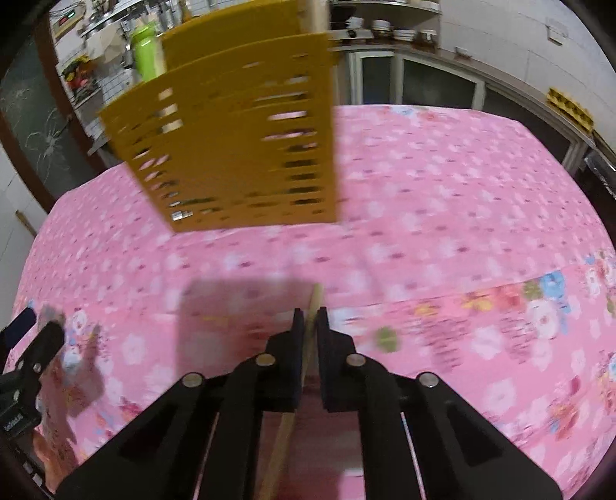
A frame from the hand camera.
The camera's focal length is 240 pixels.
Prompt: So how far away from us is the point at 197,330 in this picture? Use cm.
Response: Around 13.6 cm.

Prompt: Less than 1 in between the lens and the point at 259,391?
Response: Nope.

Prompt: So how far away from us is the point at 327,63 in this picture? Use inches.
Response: Around 3.3 in.

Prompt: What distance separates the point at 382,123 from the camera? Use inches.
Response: Around 9.9 in.

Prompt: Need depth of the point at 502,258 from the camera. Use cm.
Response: Around 13.7 cm.

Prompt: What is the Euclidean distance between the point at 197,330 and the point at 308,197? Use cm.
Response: Around 11.4 cm.

